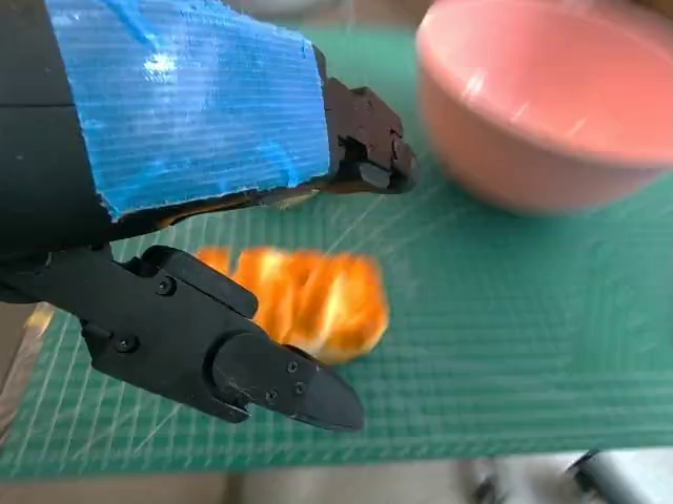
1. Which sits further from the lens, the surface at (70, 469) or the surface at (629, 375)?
The surface at (629, 375)
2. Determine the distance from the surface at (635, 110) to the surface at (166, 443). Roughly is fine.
Approx. 38 cm
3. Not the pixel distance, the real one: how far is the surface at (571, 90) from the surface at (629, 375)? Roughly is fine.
Approx. 23 cm
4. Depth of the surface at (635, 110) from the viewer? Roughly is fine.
Approx. 30 cm
